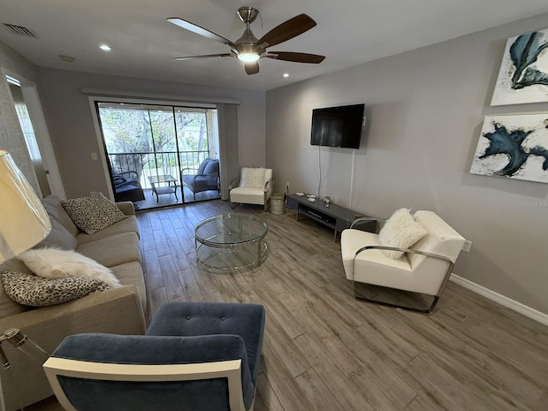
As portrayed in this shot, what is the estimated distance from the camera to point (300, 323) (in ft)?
6.19

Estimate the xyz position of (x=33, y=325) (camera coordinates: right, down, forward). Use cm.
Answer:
(-120, 60, 108)

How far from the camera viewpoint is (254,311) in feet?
4.47

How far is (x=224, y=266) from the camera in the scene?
2634 mm

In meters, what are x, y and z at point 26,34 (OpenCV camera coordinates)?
(-2.45, -1.70, 2.12)

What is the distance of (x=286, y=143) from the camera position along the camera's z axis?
4.68 metres

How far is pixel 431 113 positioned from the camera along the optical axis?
2.44m

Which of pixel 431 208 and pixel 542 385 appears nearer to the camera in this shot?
pixel 542 385

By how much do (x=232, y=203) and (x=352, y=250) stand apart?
3.04m

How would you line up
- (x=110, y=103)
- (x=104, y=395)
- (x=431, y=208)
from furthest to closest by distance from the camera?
(x=110, y=103) > (x=431, y=208) > (x=104, y=395)

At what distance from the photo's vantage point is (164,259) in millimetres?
2758

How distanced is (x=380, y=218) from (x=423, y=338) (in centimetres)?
155

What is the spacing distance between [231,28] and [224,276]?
97.9 inches

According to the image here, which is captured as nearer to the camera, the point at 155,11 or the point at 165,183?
the point at 155,11

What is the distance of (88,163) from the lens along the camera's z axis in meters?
3.79

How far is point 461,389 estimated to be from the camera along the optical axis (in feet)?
4.70

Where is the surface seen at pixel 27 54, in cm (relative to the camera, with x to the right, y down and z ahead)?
(-308, -189, 268)

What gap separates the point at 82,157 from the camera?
3722 mm

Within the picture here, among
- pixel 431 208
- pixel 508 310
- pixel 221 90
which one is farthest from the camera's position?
pixel 221 90

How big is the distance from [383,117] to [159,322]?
3230 mm

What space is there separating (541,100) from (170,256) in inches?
153

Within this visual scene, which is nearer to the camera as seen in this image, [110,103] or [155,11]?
[155,11]

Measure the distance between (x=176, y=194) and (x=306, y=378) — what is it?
4548 millimetres
